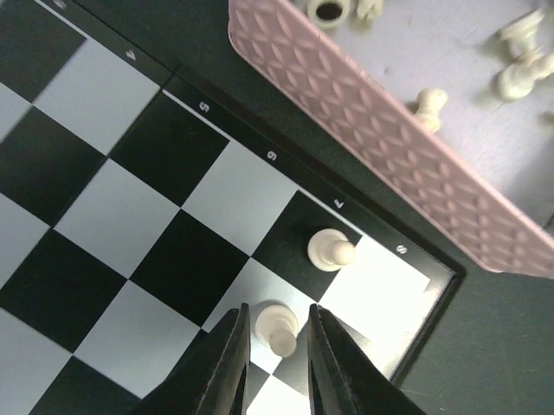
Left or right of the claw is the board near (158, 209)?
The board near (158, 209)? left.

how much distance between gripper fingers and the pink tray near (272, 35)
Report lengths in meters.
It measures 0.095m.

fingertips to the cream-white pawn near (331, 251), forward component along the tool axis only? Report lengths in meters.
Approx. 0.023m.

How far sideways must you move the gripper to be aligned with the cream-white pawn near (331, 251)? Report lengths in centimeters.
1.7cm right, more or less.

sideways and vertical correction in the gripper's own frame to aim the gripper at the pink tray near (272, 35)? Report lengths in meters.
The gripper should go 0.003m left and 0.075m up.

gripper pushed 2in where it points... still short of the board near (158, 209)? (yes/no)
no

